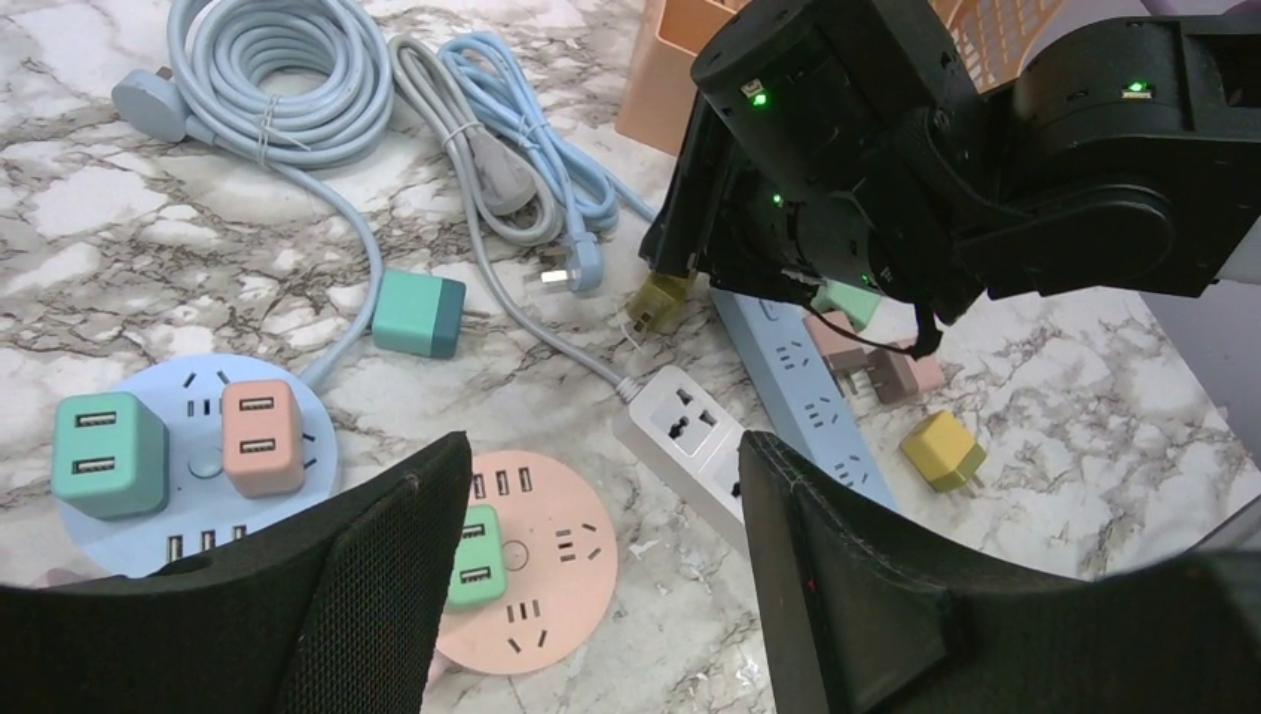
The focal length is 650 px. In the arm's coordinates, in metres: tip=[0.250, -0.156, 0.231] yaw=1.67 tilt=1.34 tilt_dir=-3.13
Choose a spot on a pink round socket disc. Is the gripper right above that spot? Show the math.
Pink round socket disc: at (536, 558)
Going straight down, the gripper lands at: (500, 552)
Gap right in the image ≈ 0.024 m
Gap up in the image ≈ 0.006 m
Image right, in the arm's axes = (cos(yaw), sin(yaw)) = (cos(1.67), sin(1.67)) = (-0.099, 0.995)
Image up, in the arm's axes = (-sin(yaw), cos(yaw)) = (-0.995, -0.099)
Move = gap right × image right + gap up × image up = 0.024 × (-0.099, 0.995) + 0.006 × (-0.995, -0.099) = (-0.008, 0.023) m
Target = tip + move = (0.250, -0.156) + (-0.008, 0.023) = (0.242, -0.133) m
Distance to move = √((-0.008)² + 0.023²) = 0.024 m
Lined up (within 0.02 m)? 0.024 ≥ 0.02, so no
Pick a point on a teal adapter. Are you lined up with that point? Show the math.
Teal adapter: at (418, 314)
Going straight down, the gripper lands at: (500, 552)
Gap right in the image ≈ -0.049 m
Gap up in the image ≈ 0.132 m
Image right, in the arm's axes = (cos(yaw), sin(yaw)) = (cos(1.67), sin(1.67)) = (-0.099, 0.995)
Image up, in the arm's axes = (-sin(yaw), cos(yaw)) = (-0.995, -0.099)
Move = gap right × image right + gap up × image up = -0.049 × (-0.099, 0.995) + 0.132 × (-0.995, -0.099) = (-0.126, -0.062) m
Target = tip + move = (0.250, -0.156) + (-0.126, -0.062) = (0.124, -0.218) m
Distance to move = √((-0.126)² + (-0.062)²) = 0.140 m
Lined up (within 0.02 m)? 0.140 ≥ 0.02, so no
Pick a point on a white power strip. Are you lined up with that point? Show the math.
White power strip: at (692, 439)
Going straight down, the gripper lands at: (500, 552)
Gap right in the image ≈ 0.111 m
Gap up in the image ≈ 0.076 m
Image right, in the arm's axes = (cos(yaw), sin(yaw)) = (cos(1.67), sin(1.67)) = (-0.099, 0.995)
Image up, in the arm's axes = (-sin(yaw), cos(yaw)) = (-0.995, -0.099)
Move = gap right × image right + gap up × image up = 0.111 × (-0.099, 0.995) + 0.076 × (-0.995, -0.099) = (-0.087, 0.103) m
Target = tip + move = (0.250, -0.156) + (-0.087, 0.103) = (0.163, -0.053) m
Distance to move = √((-0.087)² + 0.103²) = 0.135 m
Lined up (within 0.02 m)? 0.135 ≥ 0.02, so no
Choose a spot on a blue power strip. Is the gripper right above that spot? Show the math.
Blue power strip: at (803, 387)
Going straight down, the gripper lands at: (500, 552)
Gap right in the image ≈ 0.194 m
Gap up in the image ≈ 0.122 m
Image right, in the arm's axes = (cos(yaw), sin(yaw)) = (cos(1.67), sin(1.67)) = (-0.099, 0.995)
Image up, in the arm's axes = (-sin(yaw), cos(yaw)) = (-0.995, -0.099)
Move = gap right × image right + gap up × image up = 0.194 × (-0.099, 0.995) + 0.122 × (-0.995, -0.099) = (-0.141, 0.181) m
Target = tip + move = (0.250, -0.156) + (-0.141, 0.181) = (0.109, 0.025) m
Distance to move = √((-0.141)² + 0.181²) = 0.229 m
Lined up (within 0.02 m)? 0.229 ≥ 0.02, so no
